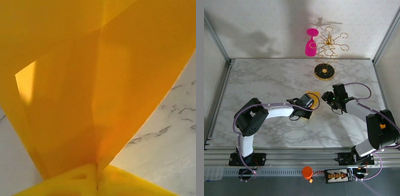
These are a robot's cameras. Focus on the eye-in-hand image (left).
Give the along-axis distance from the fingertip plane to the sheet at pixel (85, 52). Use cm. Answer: ~2.2 cm
